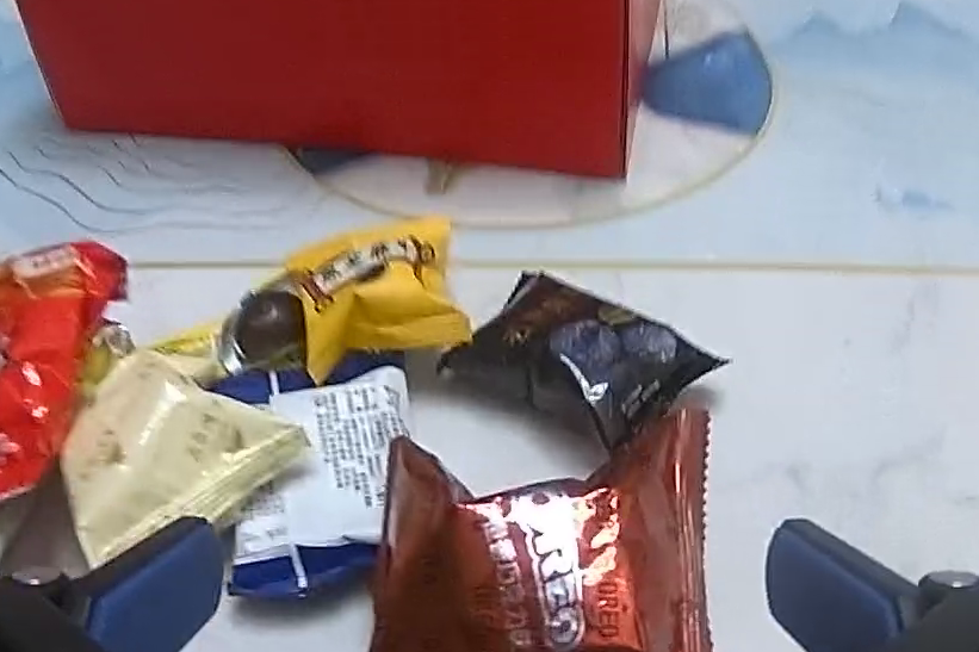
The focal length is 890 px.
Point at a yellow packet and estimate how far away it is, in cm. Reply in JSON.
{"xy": [156, 452], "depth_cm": 22.3}
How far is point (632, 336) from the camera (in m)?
0.27
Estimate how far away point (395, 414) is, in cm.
26.4
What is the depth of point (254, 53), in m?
0.34
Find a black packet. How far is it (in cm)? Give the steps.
Pixel: (561, 349)
Edges: (557, 417), (609, 301)
Size in pixels = √((609 − 557)² + (417 − 301)²) = 127 px
Physical size ≈ 4.0 cm
Depth = focal length × physical size / size in pixels = 890 × 4.0 / 127 = 28.0 cm
